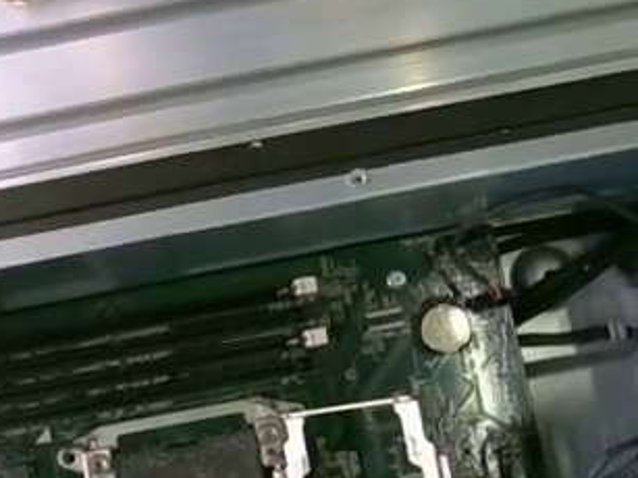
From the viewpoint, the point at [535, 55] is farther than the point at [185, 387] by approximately 6.7 centimeters.
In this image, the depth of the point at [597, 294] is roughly 37.9 centimeters.
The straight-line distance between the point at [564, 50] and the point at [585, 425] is 16.5 centimeters.
